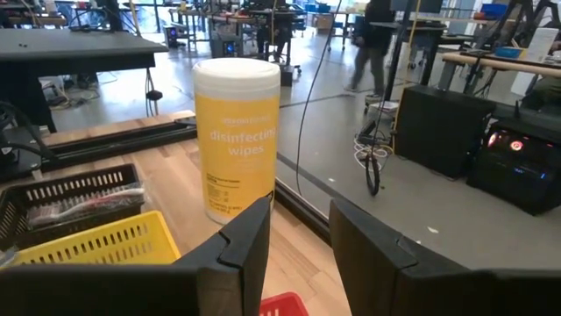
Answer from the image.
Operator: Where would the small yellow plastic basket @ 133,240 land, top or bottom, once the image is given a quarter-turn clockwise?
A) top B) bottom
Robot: A
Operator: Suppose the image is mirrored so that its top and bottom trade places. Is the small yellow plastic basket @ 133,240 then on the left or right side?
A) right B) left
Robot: B
